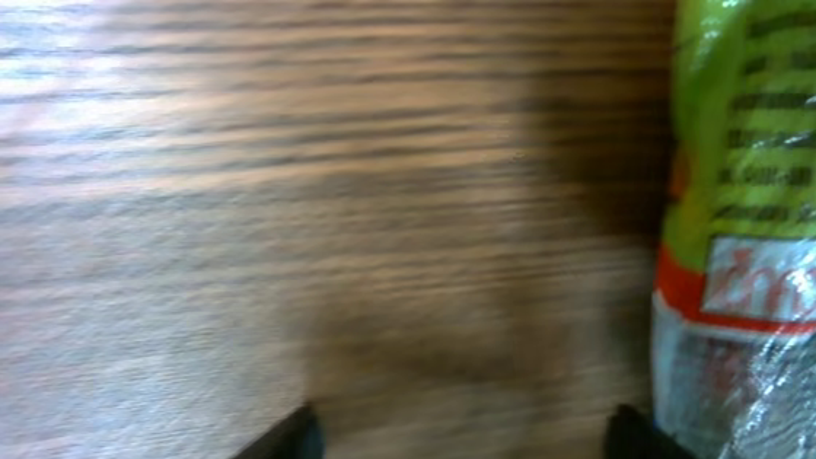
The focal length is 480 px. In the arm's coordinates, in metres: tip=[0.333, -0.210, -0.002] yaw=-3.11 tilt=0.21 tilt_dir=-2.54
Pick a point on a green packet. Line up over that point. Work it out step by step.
Green packet: pixel (802, 190)
Spot straight below the gripper: (457, 410)
Error right in the image ~ 0.042 m
Error up in the image ~ 0.053 m
Image right, in the arm's axes = (cos(yaw), sin(yaw)) = (cos(-3.11), sin(-3.11)) = (-1.000, -0.032)
Image up, in the arm's axes = (-sin(yaw), cos(yaw)) = (0.032, -1.000)
Move = error right * image right + error up * image up = 0.042 * (-1.000, -0.032) + 0.053 * (0.032, -1.000) = (-0.040, -0.054) m
Target = tip + move = (0.333, -0.210) + (-0.040, -0.054) = (0.293, -0.264) m
Length of the move = sqrt((-0.040)**2 + (-0.054)**2) = 0.067 m
Lined up before the move (within 0.02 m)? 0.067 >= 0.02, so no
